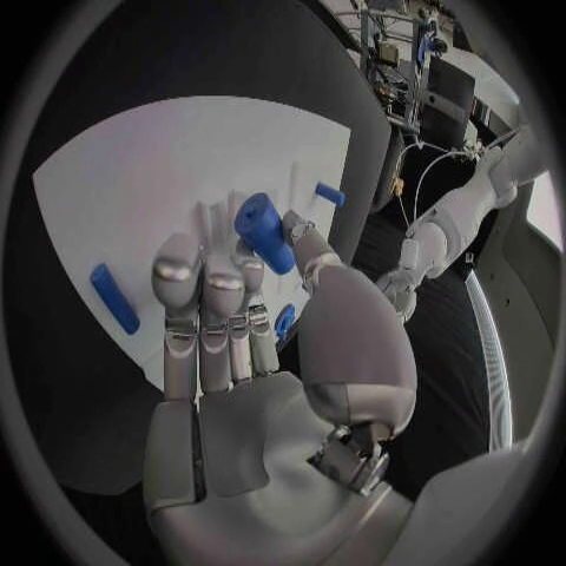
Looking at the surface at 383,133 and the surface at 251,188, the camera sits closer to the surface at 251,188.
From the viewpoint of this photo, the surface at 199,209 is 119 millimeters away.
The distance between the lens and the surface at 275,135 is 137 millimeters.
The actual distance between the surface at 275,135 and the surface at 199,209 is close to 98 millimeters.
